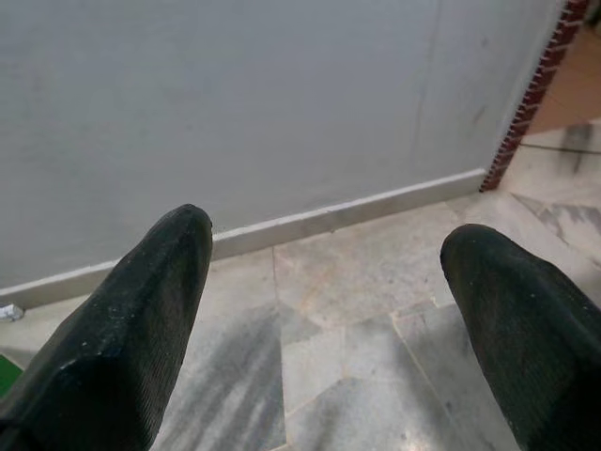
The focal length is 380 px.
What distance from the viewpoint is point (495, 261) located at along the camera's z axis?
8.0 cm

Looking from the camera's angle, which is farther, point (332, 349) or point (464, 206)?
point (464, 206)

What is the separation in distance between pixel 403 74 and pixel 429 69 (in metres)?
0.06

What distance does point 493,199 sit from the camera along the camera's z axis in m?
1.17

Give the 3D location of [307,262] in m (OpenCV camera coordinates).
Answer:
(0.019, 0.108, 1.035)

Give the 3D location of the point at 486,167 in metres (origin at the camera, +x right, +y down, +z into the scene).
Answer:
(0.554, -0.164, 1.131)

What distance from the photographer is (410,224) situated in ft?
3.65

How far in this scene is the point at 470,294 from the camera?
0.09m

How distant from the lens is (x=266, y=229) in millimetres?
1023

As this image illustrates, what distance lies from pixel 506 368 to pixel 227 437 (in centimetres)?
82.8

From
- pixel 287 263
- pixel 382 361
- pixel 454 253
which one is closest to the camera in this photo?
pixel 454 253

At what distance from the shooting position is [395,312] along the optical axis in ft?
3.05

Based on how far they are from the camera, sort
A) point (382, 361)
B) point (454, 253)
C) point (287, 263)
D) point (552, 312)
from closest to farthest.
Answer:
point (552, 312), point (454, 253), point (382, 361), point (287, 263)

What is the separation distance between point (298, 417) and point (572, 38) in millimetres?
1034

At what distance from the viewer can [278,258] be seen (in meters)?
1.04

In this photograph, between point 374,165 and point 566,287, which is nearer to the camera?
point 566,287

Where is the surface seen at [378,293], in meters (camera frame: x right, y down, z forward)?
(0.198, 0.179, 0.966)

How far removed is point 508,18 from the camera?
2.669 feet

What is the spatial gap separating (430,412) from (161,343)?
86.2 centimetres

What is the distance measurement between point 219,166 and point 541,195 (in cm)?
98.9

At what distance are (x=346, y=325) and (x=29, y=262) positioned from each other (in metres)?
0.75

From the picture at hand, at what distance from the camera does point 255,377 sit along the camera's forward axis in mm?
844

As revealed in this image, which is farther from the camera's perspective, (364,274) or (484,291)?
(364,274)
